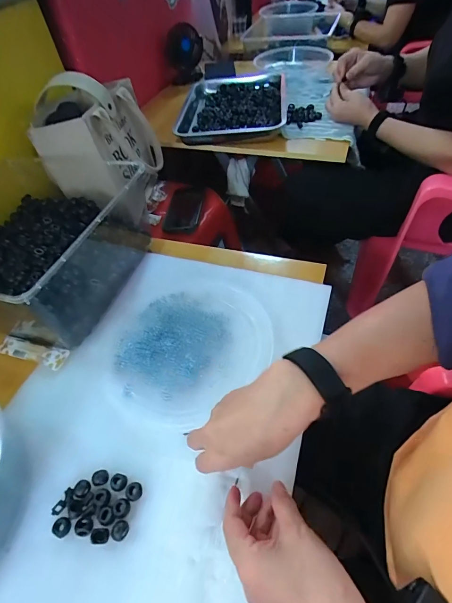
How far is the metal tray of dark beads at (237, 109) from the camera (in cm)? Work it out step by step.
Edge pixels: (174, 126), (286, 115)
Actual span ≈ 28.5 cm
Span in pixels = √((286 − 174)² + (126 − 115)²) = 113 px
Focal length ≈ 330 px
Depth = focal length × actual span ÷ span in pixels = 330 × 28.5 ÷ 113 = 83.2 cm
